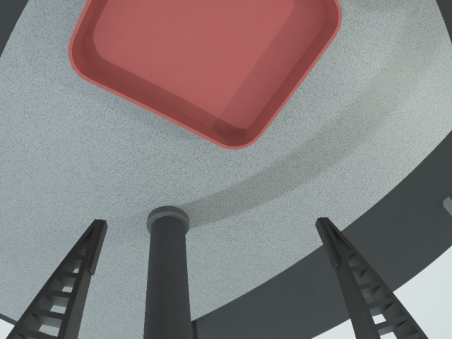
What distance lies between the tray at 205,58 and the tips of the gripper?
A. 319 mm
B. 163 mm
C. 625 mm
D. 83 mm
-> A
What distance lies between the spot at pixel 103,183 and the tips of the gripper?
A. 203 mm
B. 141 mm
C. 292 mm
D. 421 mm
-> D
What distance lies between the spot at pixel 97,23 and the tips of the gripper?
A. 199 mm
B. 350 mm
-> B
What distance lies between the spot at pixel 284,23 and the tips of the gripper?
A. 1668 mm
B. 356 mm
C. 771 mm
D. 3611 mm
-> B
